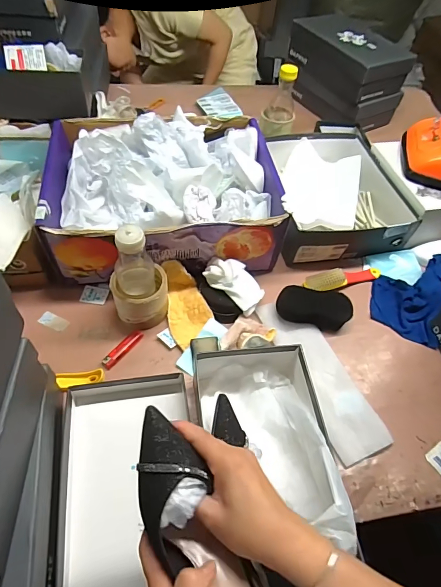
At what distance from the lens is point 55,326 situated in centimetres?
62.9

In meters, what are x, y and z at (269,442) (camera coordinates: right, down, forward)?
(0.070, 0.212, 0.530)

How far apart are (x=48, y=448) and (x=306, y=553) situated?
1.029ft

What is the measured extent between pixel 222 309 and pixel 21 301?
14.00 inches

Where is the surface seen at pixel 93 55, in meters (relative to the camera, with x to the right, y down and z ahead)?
(-0.319, -0.597, 0.935)

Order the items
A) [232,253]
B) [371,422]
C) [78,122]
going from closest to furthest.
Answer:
[371,422]
[232,253]
[78,122]

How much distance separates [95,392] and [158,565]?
28.2cm

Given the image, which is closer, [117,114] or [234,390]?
[234,390]

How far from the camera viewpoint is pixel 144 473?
0.329m

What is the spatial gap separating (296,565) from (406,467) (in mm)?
310

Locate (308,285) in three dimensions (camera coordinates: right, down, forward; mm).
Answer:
(168, -15, 710)

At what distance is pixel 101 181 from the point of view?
2.140 ft

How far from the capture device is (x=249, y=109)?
3.806 feet

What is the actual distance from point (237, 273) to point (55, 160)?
380 mm

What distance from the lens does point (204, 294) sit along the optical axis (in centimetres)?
65.0

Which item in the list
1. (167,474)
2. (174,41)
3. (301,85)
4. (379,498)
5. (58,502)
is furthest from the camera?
(174,41)

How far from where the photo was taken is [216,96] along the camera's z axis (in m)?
1.068

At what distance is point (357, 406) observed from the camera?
57.3 cm

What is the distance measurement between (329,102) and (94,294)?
826 mm

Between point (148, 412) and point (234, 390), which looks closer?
point (148, 412)

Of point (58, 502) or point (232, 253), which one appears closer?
point (58, 502)

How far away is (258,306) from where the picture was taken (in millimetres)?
681

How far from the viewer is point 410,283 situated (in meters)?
0.703
